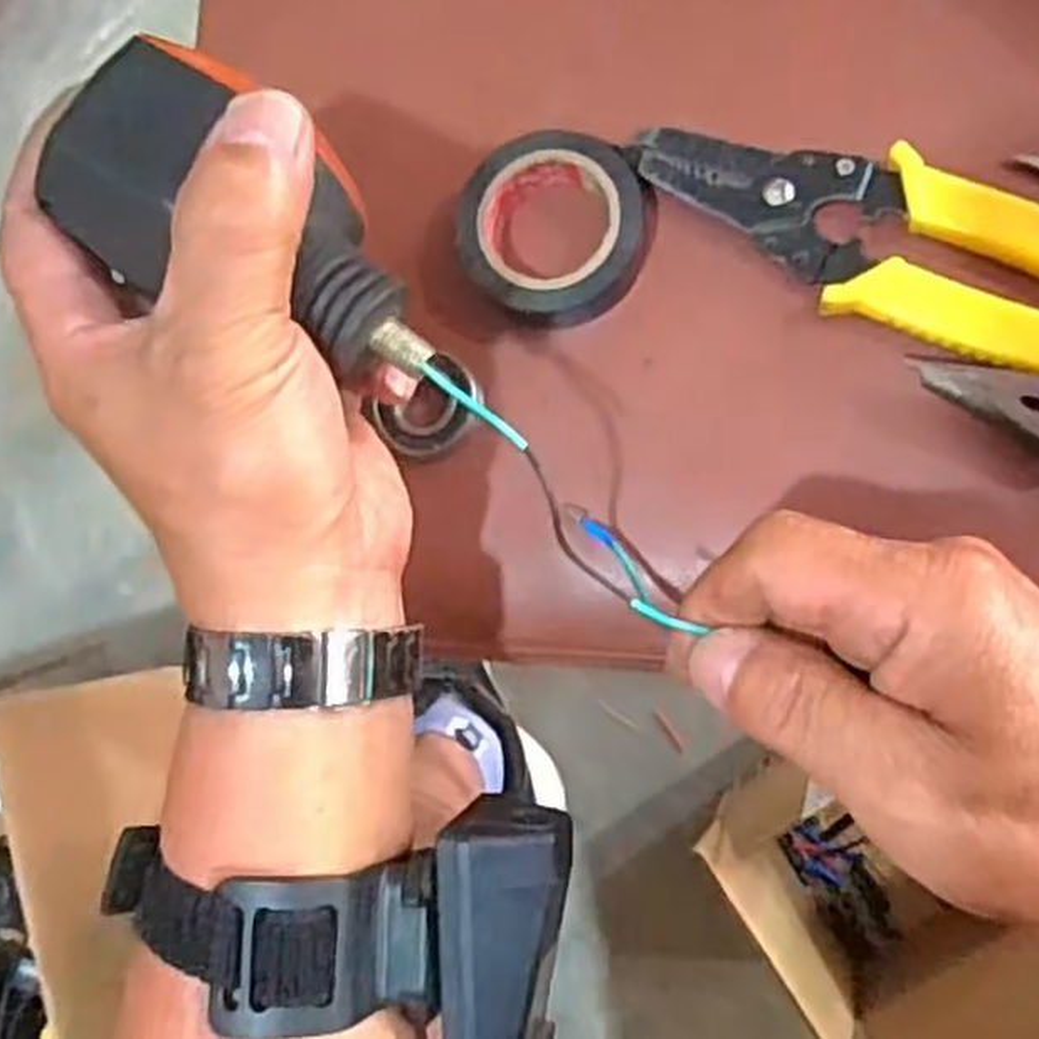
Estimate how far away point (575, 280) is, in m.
0.32
